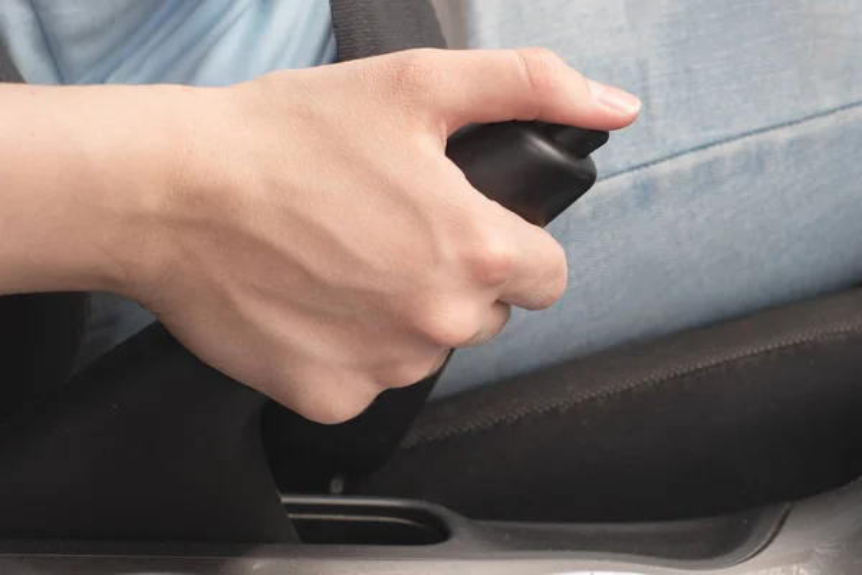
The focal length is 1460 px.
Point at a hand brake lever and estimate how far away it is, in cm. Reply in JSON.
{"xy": [504, 180], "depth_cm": 41.7}
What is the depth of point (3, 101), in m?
0.383
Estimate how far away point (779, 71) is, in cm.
53.8
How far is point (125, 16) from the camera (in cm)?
46.8
